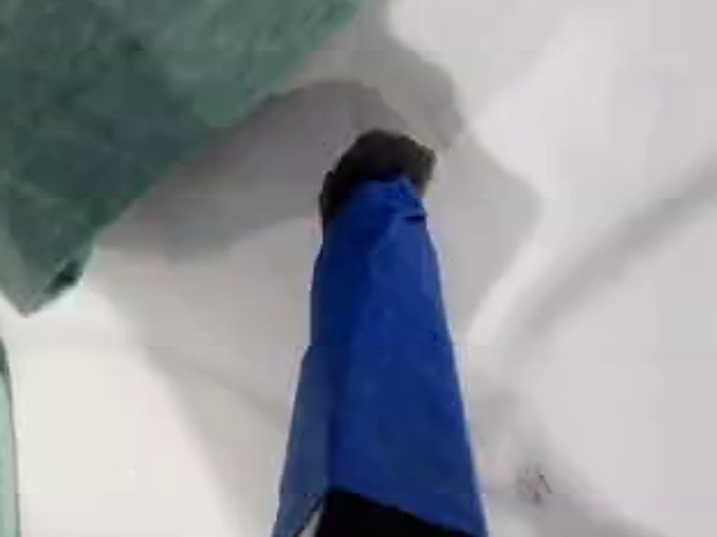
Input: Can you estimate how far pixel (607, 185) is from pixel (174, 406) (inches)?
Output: 4.5
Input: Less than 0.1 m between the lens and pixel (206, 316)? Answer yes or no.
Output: no
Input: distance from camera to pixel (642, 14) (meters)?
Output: 0.183
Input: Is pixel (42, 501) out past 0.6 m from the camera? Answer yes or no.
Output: no
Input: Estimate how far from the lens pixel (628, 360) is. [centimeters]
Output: 20.6
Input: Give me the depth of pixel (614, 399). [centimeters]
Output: 21.0
